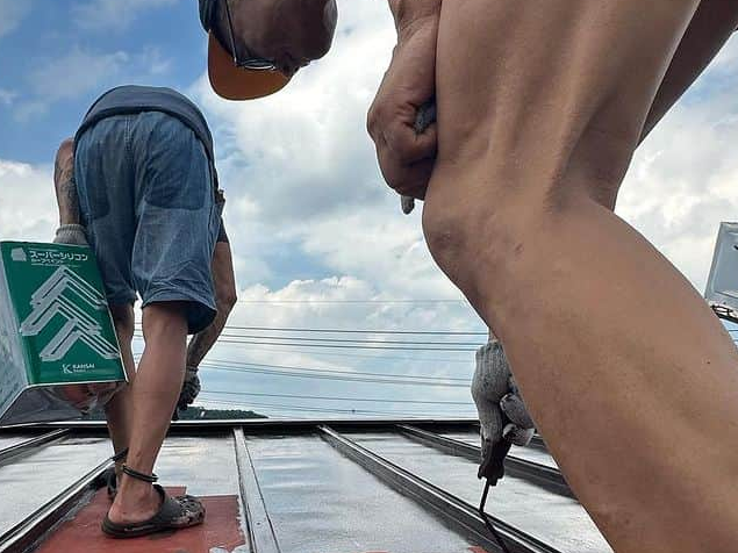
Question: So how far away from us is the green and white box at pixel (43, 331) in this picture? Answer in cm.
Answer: ~139.3 cm

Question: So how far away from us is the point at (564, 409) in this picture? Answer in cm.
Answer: ~58.1 cm

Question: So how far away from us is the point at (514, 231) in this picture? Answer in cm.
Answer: ~61.3 cm

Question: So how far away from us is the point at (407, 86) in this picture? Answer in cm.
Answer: ~66.7 cm

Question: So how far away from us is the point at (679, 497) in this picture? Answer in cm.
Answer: ~54.2 cm

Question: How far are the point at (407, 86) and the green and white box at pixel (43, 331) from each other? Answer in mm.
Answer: ~913 mm

